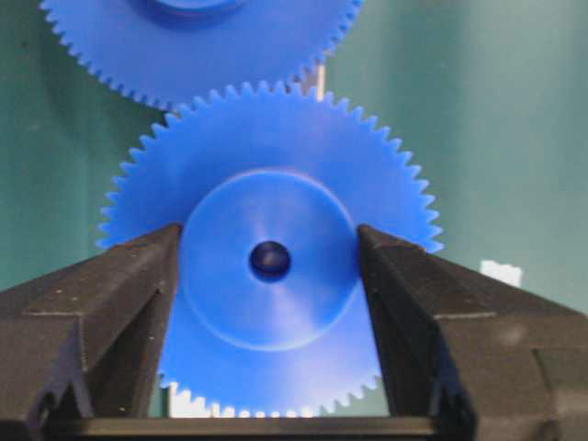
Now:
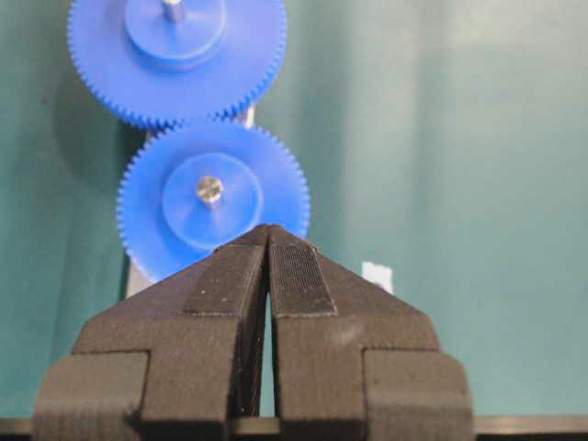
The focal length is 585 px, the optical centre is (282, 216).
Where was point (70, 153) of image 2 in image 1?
[61, 113]
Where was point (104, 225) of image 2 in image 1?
hidden
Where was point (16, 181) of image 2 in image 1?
out of view
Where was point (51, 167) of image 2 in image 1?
[41, 137]
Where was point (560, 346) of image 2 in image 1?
out of view
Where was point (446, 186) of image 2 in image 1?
out of view
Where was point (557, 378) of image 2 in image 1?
out of view
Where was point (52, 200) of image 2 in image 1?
[51, 187]
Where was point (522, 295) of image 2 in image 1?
out of view
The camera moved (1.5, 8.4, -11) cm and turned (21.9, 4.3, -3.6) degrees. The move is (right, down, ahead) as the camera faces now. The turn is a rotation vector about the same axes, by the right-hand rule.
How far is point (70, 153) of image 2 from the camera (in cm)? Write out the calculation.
Match in image 1: (61, 113)
Lens distortion: small
Corrected for the turn = (61, 113) rotated by (-21.9, -4.3, 3.6) degrees = (8, 324)
Shift in y = 324 - 153 = 171 px
Pixels from centre = 324 - 216 = 108 px
Depth = (focal length × move down - pixels from centre × move ahead) / shift = (585 × 8.4 - 108 × (-11)) / 171 = (4914 - (-1188)) / 171 = 6102 / 171 = 35.7 cm
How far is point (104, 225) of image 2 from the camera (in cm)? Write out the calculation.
Match in image 1: hidden, so can't triangulate
Depth ≈ 33.9 cm
